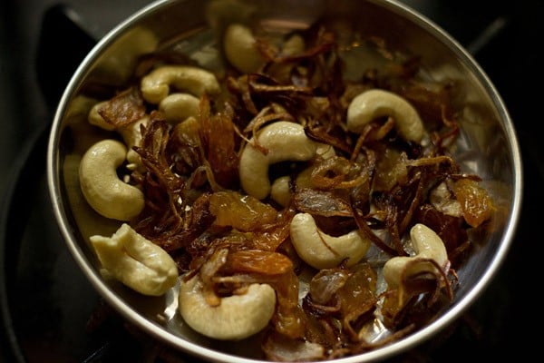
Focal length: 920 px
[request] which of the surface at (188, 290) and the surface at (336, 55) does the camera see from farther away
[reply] The surface at (336, 55)
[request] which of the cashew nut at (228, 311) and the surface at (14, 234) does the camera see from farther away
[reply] The surface at (14, 234)
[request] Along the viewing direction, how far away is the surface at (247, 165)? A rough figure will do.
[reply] 29 cm
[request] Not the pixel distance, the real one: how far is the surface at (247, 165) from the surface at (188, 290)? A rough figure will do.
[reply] 5 cm
